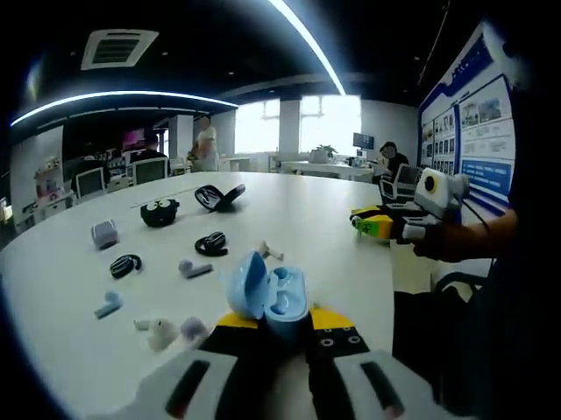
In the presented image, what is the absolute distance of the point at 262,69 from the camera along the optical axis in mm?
2918

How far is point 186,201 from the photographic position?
16.19 inches

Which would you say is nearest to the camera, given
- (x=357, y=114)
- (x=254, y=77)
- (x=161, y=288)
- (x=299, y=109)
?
(x=161, y=288)

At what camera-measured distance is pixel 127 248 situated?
187 millimetres

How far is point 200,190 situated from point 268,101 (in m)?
5.394

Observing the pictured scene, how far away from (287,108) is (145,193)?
483.0 centimetres

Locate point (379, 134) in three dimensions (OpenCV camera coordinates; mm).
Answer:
(2315, -2101, 3721)

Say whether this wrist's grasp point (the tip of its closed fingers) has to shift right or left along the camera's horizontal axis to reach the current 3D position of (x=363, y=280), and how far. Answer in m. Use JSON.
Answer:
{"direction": "right", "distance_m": 0.076}

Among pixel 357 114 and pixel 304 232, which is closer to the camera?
pixel 304 232

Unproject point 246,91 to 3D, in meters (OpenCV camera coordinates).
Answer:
(-0.988, -3.361, 3.888)

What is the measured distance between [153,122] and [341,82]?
19.867ft

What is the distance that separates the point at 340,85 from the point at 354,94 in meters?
0.776

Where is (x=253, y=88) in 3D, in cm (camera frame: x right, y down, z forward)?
(-79.1, -336.9, 380.8)

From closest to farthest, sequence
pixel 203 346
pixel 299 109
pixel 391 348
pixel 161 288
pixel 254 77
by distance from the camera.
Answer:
1. pixel 203 346
2. pixel 391 348
3. pixel 161 288
4. pixel 254 77
5. pixel 299 109

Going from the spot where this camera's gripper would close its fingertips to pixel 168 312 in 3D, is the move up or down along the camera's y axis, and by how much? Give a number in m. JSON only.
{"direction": "down", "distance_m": 0.021}

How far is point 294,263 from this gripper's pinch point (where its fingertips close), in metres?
0.064

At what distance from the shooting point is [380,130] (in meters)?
3.683

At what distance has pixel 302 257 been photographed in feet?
0.647

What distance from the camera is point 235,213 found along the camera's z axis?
32.8 cm

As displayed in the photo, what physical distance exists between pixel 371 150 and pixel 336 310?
182.34 inches

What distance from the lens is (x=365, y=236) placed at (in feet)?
0.813

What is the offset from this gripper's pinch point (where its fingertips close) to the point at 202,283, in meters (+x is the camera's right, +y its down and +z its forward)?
(-0.072, 0.006, 0.024)

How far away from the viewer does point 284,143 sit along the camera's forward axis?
4.630 m

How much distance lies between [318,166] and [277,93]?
3.413 meters

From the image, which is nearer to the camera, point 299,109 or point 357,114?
point 357,114

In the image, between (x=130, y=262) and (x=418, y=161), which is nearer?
(x=130, y=262)

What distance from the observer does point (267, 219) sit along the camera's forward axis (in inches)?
12.00
